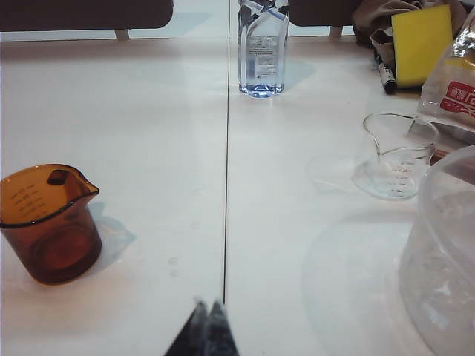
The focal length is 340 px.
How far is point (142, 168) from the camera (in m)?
0.330
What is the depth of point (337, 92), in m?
0.459
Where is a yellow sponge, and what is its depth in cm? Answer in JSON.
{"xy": [419, 41], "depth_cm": 43.6}
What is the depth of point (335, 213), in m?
0.279
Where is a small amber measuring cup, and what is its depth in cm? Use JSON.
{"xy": [47, 223], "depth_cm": 19.4}
